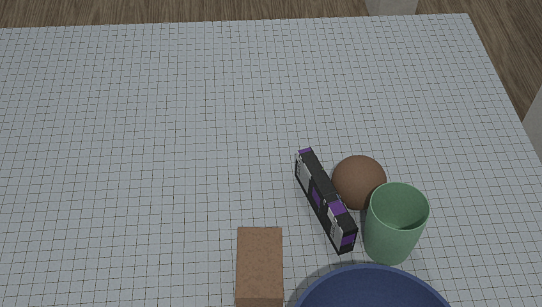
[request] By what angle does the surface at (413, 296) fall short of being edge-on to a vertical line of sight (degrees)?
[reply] 11
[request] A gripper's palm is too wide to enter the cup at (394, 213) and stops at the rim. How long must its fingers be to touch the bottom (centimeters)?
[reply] 7.4
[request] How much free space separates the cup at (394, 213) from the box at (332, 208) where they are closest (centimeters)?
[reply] 1.0
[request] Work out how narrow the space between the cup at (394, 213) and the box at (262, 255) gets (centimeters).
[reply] 9.5
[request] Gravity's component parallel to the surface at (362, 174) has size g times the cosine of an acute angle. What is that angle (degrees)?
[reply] 68
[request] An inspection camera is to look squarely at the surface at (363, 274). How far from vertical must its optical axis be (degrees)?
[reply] 87
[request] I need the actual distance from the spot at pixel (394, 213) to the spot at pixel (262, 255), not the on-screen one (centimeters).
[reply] 17.8
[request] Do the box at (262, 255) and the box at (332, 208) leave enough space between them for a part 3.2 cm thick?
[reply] yes
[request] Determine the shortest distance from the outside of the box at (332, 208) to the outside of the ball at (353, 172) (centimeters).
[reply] 0.3
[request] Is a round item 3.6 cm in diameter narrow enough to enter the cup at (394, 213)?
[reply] yes
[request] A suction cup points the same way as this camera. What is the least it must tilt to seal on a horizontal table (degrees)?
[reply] 40
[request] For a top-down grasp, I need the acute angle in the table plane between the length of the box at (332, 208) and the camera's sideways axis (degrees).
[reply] 68
